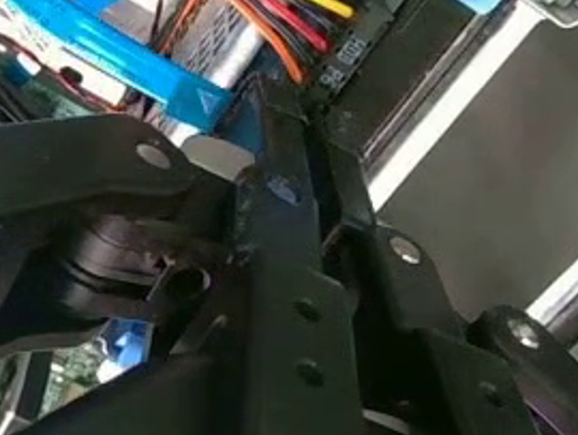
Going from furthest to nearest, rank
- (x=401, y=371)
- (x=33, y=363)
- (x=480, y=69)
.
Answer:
(x=33, y=363) → (x=480, y=69) → (x=401, y=371)

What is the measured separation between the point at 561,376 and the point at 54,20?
0.110 meters

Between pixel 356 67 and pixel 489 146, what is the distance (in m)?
0.122

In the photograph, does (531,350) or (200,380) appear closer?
(200,380)

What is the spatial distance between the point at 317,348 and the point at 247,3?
8.5 centimetres

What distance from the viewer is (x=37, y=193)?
9.5 cm

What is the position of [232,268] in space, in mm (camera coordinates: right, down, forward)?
(-7, 6, 102)

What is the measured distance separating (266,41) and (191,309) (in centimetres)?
7.1

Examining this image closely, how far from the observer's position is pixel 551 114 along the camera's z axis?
24.1cm

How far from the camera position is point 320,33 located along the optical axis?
15.7 cm

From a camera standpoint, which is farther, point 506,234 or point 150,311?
point 506,234

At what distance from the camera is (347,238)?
13.9 centimetres

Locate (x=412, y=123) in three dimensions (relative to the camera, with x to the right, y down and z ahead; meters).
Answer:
(0.024, -0.019, 0.171)

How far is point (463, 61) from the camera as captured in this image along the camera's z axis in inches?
6.48

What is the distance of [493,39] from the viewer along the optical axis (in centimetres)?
16.0

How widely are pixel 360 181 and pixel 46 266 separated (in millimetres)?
61

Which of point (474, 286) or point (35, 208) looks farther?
point (474, 286)

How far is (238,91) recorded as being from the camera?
0.166 m

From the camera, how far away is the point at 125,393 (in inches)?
3.18

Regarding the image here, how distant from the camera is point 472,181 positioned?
26.7cm

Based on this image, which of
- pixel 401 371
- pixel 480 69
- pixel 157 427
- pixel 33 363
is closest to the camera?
pixel 157 427

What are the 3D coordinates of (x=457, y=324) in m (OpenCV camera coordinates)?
(0.023, 0.015, 0.119)
